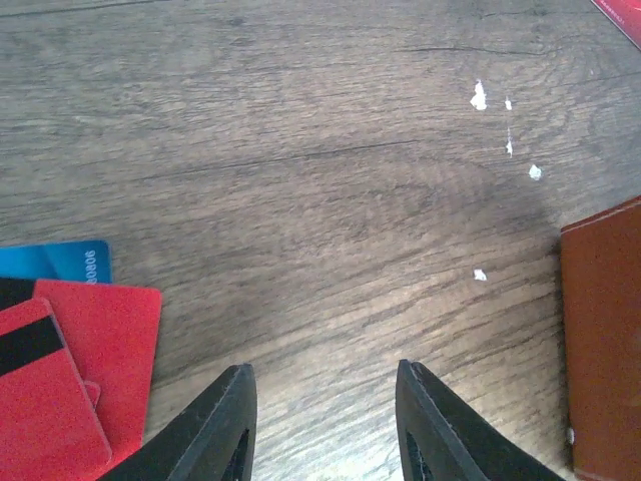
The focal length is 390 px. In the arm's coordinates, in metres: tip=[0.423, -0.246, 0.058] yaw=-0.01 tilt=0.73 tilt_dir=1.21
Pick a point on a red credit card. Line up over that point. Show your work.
Red credit card: at (52, 436)
Going straight down, the gripper lands at: (288, 372)
Offset right in the image: about -0.070 m
Offset up in the image: about -0.016 m
Image right, in the arm's axes = (cos(yaw), sin(yaw)) = (cos(-0.01), sin(-0.01)) = (1.000, -0.010)
Image up, in the arm's axes = (-sin(yaw), cos(yaw)) = (0.010, 1.000)
Move = offset right * image right + offset up * image up = -0.070 * (1.000, -0.010) + (-0.016) * (0.010, 1.000) = (-0.070, -0.015) m
Goal = tip + move = (0.423, -0.246) + (-0.070, -0.015) = (0.353, -0.261) m
Distance to move = sqrt((-0.070)^2 + (-0.015)^2) = 0.072 m
Lined up to begin with (within 0.02 m)? 0.072 >= 0.02, so no
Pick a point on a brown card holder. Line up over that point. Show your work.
Brown card holder: at (602, 245)
Going straight down, the gripper lands at: (288, 372)
Offset right in the image: about 0.120 m
Offset up in the image: about 0.047 m
Image right, in the arm's axes = (cos(yaw), sin(yaw)) = (cos(-0.01), sin(-0.01)) = (1.000, -0.010)
Image up, in the arm's axes = (-sin(yaw), cos(yaw)) = (0.010, 1.000)
Move = offset right * image right + offset up * image up = 0.120 * (1.000, -0.010) + 0.047 * (0.010, 1.000) = (0.120, 0.046) m
Goal = tip + move = (0.423, -0.246) + (0.120, 0.046) = (0.543, -0.200) m
Distance to move = sqrt(0.120^2 + 0.046^2) = 0.129 m
Lined up to begin with (within 0.02 m)? 0.129 >= 0.02, so no
